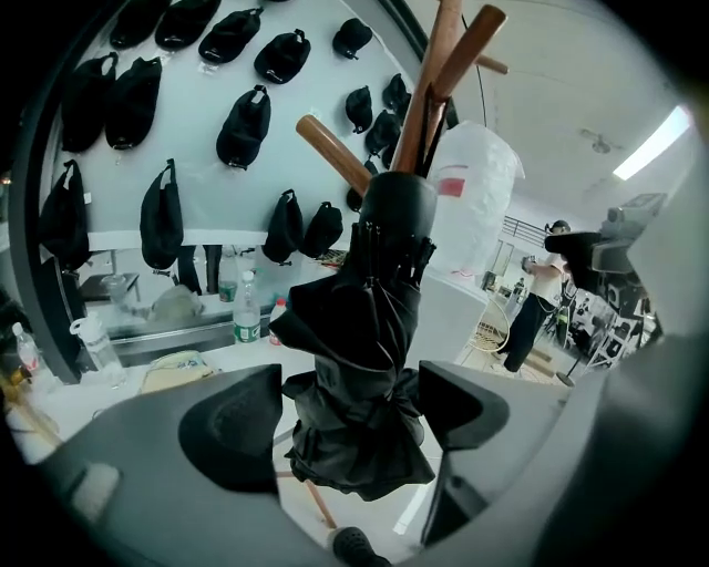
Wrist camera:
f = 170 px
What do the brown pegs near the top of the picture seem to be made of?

They seem to be made of wood.

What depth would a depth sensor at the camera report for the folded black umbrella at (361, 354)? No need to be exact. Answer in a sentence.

The camera is 8cm from the folded black umbrella at (361, 354).

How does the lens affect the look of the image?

The view is strongly curved like a fisheye, with dark corners.

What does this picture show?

A gripper's two jaws are on either side of a folded black umbrella, with black caps hanging on a pale wall, bottles on a white surface and a person standing in the background.

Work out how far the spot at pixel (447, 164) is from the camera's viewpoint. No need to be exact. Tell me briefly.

Somewhere near 40cm.

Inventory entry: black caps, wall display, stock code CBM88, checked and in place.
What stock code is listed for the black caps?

CBM88

